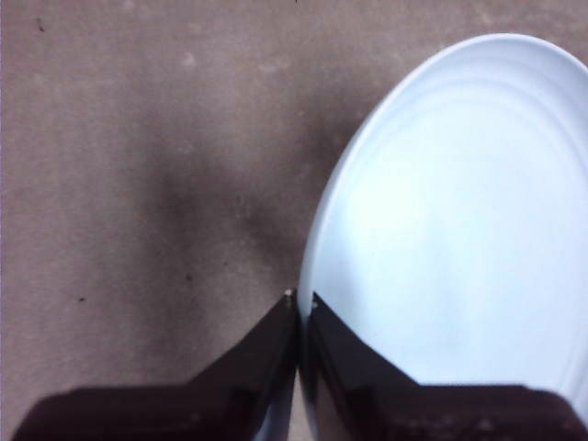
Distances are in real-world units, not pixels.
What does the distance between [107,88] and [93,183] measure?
3.47 inches

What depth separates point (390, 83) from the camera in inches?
16.01

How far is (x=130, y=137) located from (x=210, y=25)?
5.48 inches

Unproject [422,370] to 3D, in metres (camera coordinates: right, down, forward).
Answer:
(0.049, 0.060, 0.169)

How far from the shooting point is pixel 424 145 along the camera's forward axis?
0.542 feet

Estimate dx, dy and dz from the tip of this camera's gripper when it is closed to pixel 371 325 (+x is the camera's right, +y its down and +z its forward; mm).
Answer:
(26, 10, 35)

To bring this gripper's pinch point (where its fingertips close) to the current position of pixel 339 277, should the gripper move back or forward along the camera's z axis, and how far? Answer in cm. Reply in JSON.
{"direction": "forward", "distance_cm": 2.6}

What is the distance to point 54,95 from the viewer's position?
0.35 meters

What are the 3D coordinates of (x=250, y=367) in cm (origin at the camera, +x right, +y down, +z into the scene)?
(-1.0, 3.0, 8.5)

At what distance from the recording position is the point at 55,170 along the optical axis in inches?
12.77

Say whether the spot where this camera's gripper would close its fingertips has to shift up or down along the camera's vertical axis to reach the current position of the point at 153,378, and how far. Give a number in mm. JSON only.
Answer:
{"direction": "down", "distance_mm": 78}

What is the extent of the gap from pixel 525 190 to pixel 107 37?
14.25 inches

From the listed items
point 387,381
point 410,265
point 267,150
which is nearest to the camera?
point 387,381

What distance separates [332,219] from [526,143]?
0.11 meters

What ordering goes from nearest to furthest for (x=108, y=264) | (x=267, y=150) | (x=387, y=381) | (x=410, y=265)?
(x=387, y=381)
(x=410, y=265)
(x=108, y=264)
(x=267, y=150)

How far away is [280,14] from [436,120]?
0.31 m

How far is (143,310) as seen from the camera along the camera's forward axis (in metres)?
0.30

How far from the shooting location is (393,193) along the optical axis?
6.36 inches

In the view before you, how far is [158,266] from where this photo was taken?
1.024ft

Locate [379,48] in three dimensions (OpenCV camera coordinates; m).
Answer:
(0.079, -0.174, 0.420)

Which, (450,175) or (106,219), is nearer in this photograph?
(450,175)

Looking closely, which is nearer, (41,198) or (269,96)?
(41,198)

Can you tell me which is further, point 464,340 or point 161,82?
point 161,82

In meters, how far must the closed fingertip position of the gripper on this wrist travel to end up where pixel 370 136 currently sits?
0.07

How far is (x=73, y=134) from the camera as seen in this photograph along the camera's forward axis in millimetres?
337

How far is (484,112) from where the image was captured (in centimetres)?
17.6

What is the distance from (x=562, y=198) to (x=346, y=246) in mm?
123
